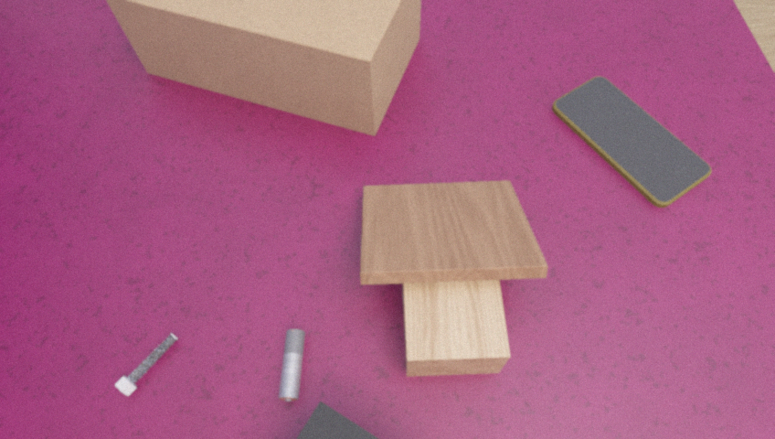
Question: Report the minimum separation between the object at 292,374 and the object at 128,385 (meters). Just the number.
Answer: 0.083

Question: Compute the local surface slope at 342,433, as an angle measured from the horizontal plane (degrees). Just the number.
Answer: 0

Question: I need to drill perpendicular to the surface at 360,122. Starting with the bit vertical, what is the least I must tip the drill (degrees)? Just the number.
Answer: 90

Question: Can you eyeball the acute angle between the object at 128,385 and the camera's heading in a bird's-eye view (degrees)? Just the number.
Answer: 40

